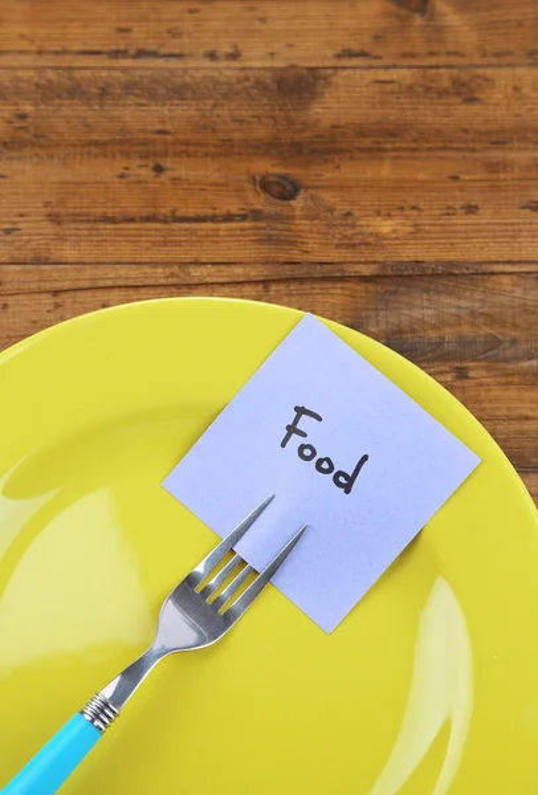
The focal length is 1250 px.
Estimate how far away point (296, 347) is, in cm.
42.2
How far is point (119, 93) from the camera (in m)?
0.476
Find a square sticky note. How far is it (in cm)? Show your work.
Pixel: (323, 469)
Opposite edges: (247, 384), (398, 554)
Apparent size = sqrt((398 - 247)**2 + (554 - 384)**2) = 227 px
Physical size ~ 7.7 cm
Depth = focal length * physical size / apparent size = 1250 * 7.7 / 227 = 42.4 cm
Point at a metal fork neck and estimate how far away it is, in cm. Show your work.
Pixel: (131, 677)
Opposite edges: (109, 701), (162, 648)
Apparent size = sqrt((162 - 109)**2 + (701 - 648)**2) = 75 px
Physical size ~ 2.4 cm
Depth = focal length * physical size / apparent size = 1250 * 2.4 / 75 = 40.0 cm
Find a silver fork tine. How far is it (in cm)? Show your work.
Pixel: (261, 581)
Opposite edges: (228, 620), (305, 525)
Apparent size = sqrt((305 - 228)**2 + (620 - 525)**2) = 122 px
Physical size ~ 4.1 cm
Depth = focal length * physical size / apparent size = 1250 * 4.1 / 122 = 42.0 cm
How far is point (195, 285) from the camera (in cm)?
46.6
